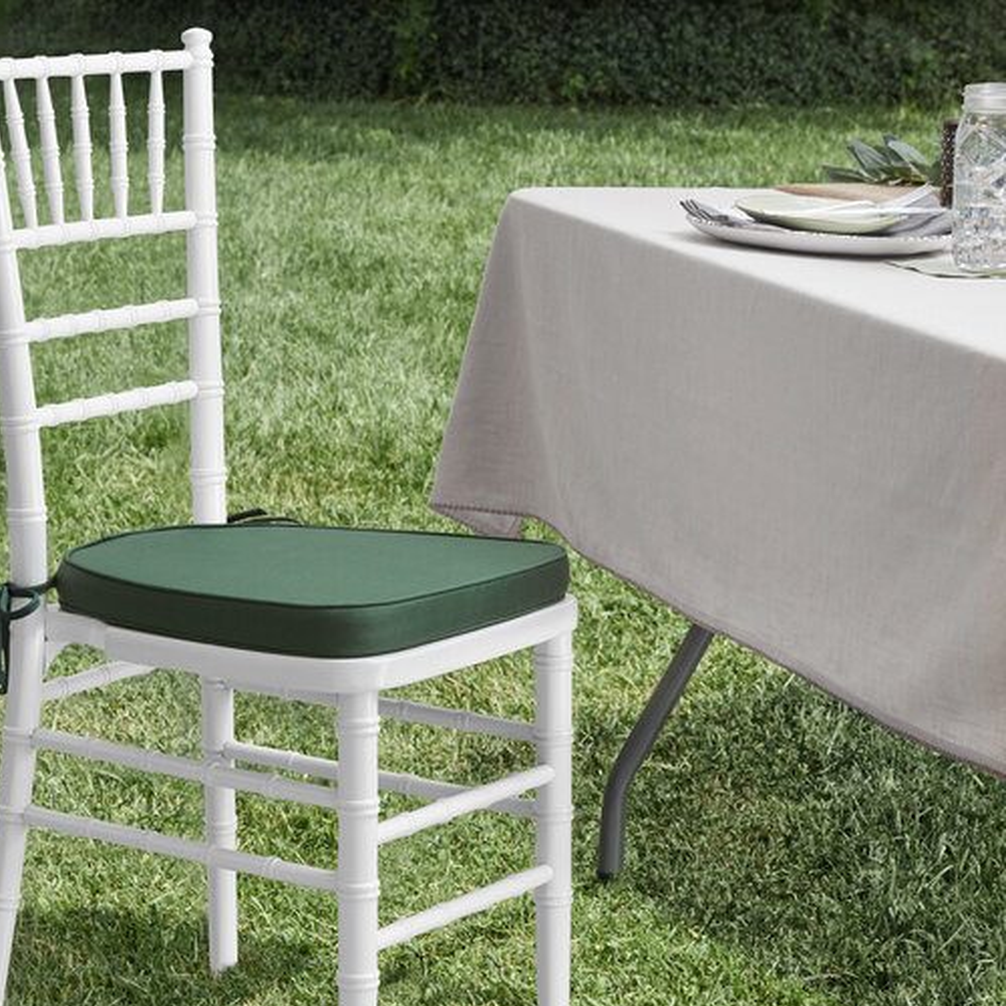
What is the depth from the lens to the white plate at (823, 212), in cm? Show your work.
Opposite edges: (735, 205), (900, 221)
True span parallel to the image plane ≈ 19.0 cm
Apparent span = √((900 - 735)² + (221 - 205)²) = 166 px
Focal length ≈ 3610 px
Distance from the camera = focal length × true span / apparent span = 3610 × 19.0 / 166 = 413.2 cm
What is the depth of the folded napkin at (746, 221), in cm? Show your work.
Opposite edges: (686, 214), (949, 214)
True span parallel to the image plane ≈ 30.5 cm
Apparent span = 949 - 686 = 263 px
Distance from the camera = focal length × true span / apparent span = 3610 × 30.5 / 263 = 418.7 cm
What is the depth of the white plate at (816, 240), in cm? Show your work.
Opposite edges: (695, 230), (948, 250)
True span parallel to the image plane ≈ 28.2 cm
Apparent span = √((948 - 695)² + (250 - 230)²) = 254 px
Distance from the camera = focal length × true span / apparent span = 3610 × 28.2 / 254 = 400.8 cm
